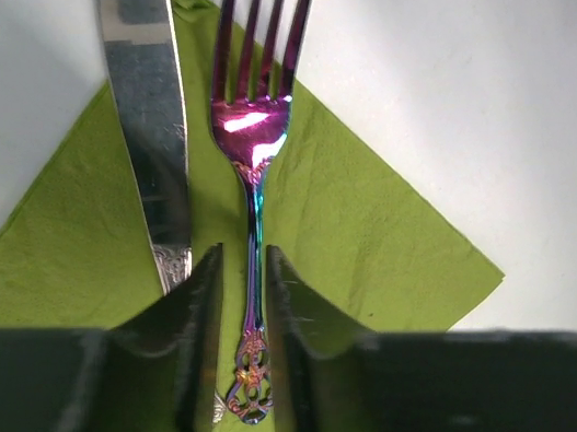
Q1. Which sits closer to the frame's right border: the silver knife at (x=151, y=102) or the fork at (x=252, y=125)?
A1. the fork

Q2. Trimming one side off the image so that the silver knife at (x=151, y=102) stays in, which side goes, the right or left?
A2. right

